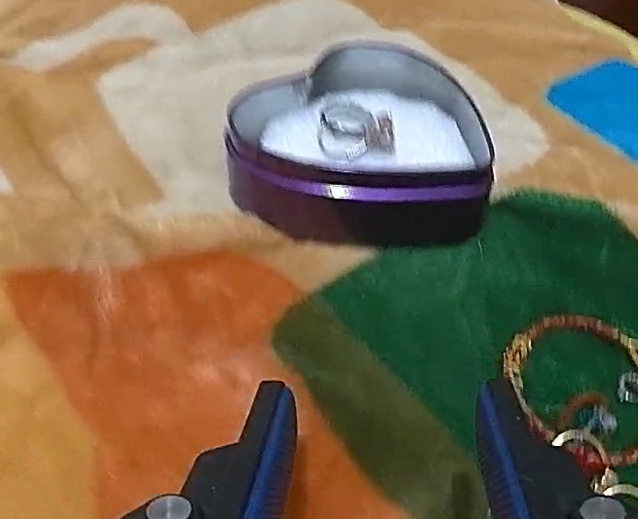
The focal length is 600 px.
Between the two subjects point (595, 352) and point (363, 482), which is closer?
point (363, 482)

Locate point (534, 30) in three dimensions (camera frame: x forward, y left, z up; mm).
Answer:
(323, -126, 137)

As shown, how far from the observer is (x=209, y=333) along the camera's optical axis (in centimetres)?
18.1

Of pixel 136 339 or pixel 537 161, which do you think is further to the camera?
pixel 537 161

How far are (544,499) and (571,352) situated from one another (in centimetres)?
12.6

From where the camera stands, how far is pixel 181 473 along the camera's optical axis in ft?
0.432

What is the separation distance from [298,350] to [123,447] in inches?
2.67

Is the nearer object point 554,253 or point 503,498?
point 503,498

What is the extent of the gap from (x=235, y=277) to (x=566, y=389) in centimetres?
11.8

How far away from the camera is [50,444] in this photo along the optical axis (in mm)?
127

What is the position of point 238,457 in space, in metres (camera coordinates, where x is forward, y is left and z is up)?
(0.100, 0.015, -0.034)

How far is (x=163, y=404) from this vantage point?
0.144 meters

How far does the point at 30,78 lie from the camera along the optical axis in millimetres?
253

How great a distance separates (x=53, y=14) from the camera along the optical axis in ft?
0.944

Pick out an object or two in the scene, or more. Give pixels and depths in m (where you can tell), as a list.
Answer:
- small silver ring [631, 389]
- heart-shaped tin [357, 191]: 0.203 m
- blanket [17, 128]: 0.235 m

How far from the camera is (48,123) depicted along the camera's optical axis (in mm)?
241

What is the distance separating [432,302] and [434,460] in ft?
0.193

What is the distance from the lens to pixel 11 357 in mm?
142
